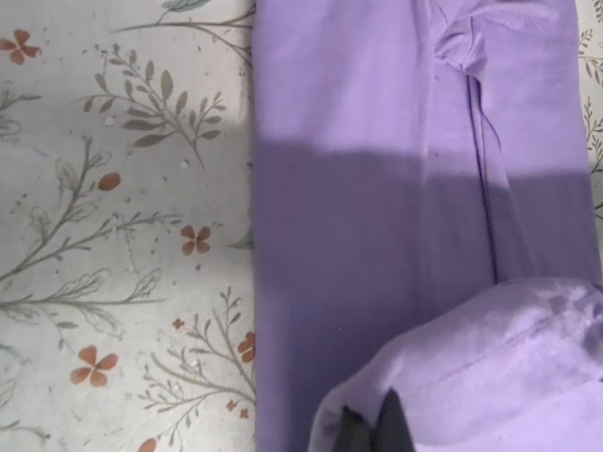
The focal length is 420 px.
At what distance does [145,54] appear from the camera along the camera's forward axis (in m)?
0.18

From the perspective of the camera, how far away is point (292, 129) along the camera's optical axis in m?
0.19

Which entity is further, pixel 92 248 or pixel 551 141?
pixel 551 141

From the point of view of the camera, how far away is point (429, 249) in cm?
20.8

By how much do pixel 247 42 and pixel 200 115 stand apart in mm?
39

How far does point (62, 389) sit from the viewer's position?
0.567 ft

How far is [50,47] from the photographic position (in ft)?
0.56

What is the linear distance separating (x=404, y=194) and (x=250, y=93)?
8.7 cm

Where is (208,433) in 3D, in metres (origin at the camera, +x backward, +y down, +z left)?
(-0.186, 0.077, 0.035)

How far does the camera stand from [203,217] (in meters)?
0.19

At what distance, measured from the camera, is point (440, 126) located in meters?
0.22

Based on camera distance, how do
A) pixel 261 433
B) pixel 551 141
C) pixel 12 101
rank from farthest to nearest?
pixel 551 141 > pixel 261 433 > pixel 12 101

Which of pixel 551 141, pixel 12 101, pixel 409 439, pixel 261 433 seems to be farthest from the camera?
pixel 551 141

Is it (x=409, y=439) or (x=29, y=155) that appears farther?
(x=29, y=155)

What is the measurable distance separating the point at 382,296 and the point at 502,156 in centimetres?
10.7

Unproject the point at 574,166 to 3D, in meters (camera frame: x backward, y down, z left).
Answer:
(-0.242, -0.035, -0.177)

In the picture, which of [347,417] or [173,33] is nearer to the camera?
[347,417]

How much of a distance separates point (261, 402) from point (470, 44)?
19.9cm

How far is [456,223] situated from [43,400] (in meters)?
0.19

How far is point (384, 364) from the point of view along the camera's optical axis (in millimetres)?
98

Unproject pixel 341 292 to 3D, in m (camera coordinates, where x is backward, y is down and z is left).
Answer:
(-0.195, 0.028, -0.020)

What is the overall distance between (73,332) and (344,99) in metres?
0.14

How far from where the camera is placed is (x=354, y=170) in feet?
0.64
